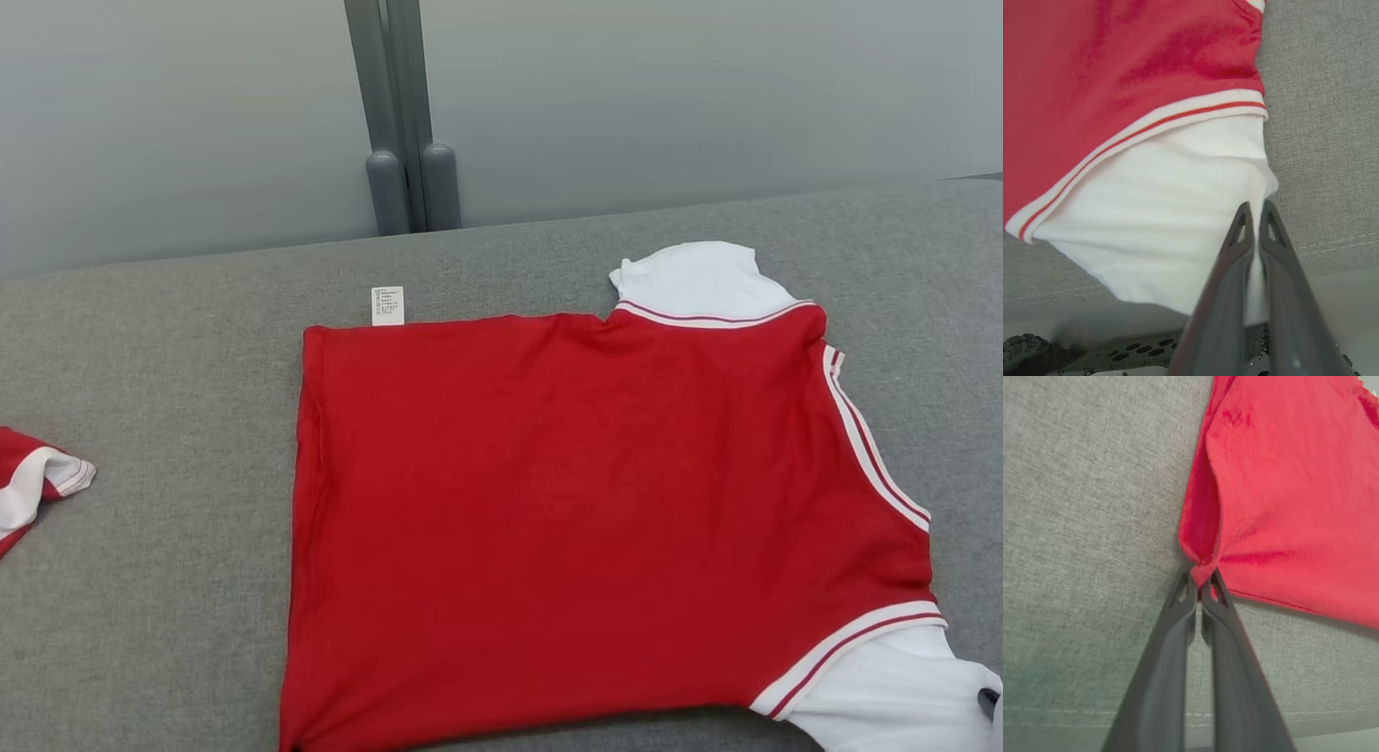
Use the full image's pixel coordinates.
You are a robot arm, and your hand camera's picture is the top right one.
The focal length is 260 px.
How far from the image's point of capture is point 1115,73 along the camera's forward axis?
0.161 m

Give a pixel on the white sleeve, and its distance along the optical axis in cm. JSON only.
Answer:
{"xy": [1163, 208], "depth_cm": 15.2}

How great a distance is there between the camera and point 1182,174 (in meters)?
0.146

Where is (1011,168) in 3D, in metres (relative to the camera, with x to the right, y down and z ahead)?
(-0.111, -0.012, 0.185)

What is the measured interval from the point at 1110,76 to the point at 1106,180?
61 mm

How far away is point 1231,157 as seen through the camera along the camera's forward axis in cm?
13.7

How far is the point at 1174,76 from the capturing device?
15.4 cm

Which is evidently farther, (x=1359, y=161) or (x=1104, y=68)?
(x=1104, y=68)

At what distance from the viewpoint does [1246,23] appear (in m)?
0.144

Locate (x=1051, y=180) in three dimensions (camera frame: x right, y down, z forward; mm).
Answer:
(-84, -4, 177)

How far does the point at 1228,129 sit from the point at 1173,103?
35 mm

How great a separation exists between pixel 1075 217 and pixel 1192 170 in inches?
3.09

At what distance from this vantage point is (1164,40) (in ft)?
0.491

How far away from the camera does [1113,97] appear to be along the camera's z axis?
6.40 inches

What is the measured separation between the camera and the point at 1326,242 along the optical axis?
0.479 feet

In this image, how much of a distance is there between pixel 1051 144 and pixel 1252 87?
127 mm

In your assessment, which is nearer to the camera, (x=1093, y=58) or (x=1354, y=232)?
(x=1354, y=232)
